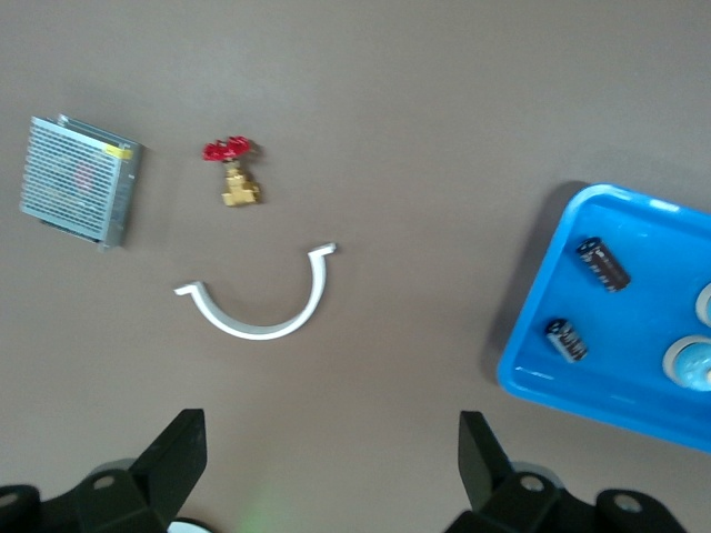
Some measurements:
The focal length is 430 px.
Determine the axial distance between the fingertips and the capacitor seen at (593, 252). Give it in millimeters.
312 mm

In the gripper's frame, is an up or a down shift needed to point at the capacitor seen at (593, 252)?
up

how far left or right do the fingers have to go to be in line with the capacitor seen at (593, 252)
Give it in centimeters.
26.8 cm to the right

